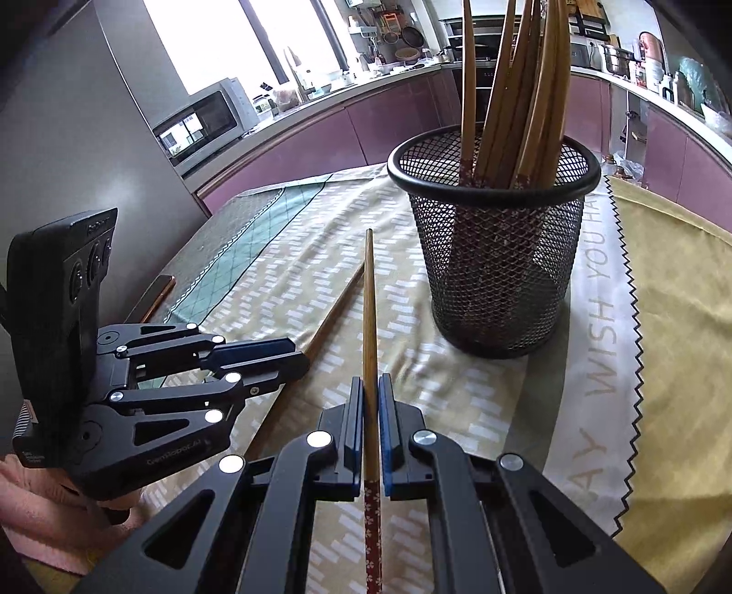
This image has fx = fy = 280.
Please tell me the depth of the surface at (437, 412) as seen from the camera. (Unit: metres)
0.129 meters.
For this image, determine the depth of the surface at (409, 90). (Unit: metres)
1.252 meters.
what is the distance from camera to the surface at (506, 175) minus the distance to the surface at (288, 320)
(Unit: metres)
-0.097 meters.
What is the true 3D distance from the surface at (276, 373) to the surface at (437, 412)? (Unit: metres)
0.085 meters.
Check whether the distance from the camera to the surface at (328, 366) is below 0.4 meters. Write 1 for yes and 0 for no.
1
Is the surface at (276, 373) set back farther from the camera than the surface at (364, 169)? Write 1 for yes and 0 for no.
0
